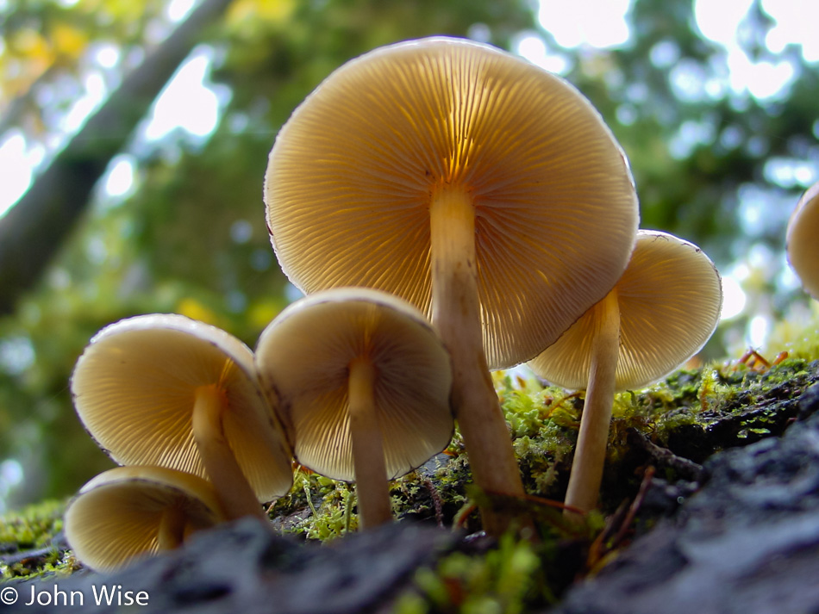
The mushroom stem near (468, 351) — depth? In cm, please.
Roughly 9.6 cm
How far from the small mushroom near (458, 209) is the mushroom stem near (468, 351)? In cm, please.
Roughly 2.3 cm
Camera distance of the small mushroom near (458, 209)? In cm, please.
Roughly 10.8 cm
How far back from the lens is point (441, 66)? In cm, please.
Roughly 9.3 cm
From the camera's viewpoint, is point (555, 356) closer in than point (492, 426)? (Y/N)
N
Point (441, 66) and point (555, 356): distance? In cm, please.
Roughly 5.5 cm
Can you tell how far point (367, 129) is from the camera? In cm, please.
Roughly 10.3 cm
